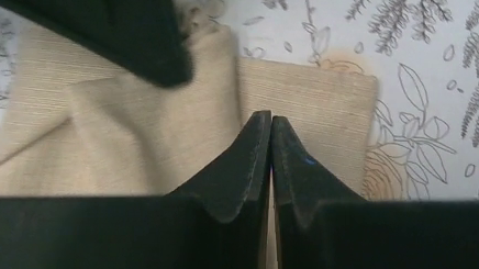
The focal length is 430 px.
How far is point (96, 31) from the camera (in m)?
0.148
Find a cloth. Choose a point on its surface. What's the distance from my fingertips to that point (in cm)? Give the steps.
Where the fingertips would meet: pixel (270, 124), depth ≈ 14.9 cm
Cloth: pixel (87, 129), depth ≈ 15.2 cm
Ahead = object depth - fingertip depth = 15.2 - 14.9 = 0.3 cm
Right of the fingertips ≈ -6.5 cm
Down from the fingertips ≈ 0.2 cm
Straight-line distance = sqrt(ahead^2 + right^2 + down^2) = sqrt(0.3^2 + (-6.5)^2 + 0.2^2) = 6.5 cm
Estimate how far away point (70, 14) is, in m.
0.143
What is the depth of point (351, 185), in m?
0.173
